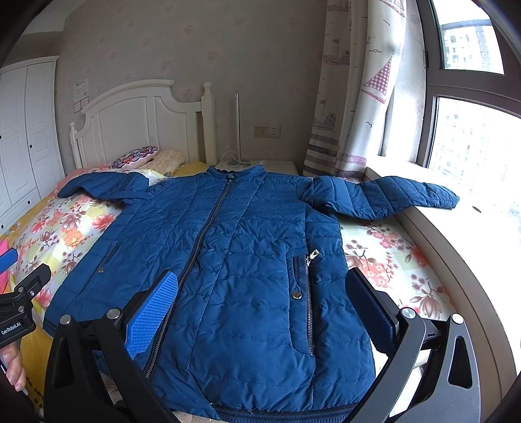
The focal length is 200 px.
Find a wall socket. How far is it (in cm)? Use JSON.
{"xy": [261, 131], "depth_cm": 123.7}
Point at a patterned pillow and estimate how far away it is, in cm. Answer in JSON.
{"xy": [134, 159], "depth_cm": 98.7}
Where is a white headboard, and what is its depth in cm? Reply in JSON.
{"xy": [138, 113], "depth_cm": 113.2}
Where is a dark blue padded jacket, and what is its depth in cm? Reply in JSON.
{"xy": [245, 342], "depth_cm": 19.1}
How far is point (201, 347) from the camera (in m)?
0.180
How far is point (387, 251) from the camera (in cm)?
34.7
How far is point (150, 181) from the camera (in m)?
0.643
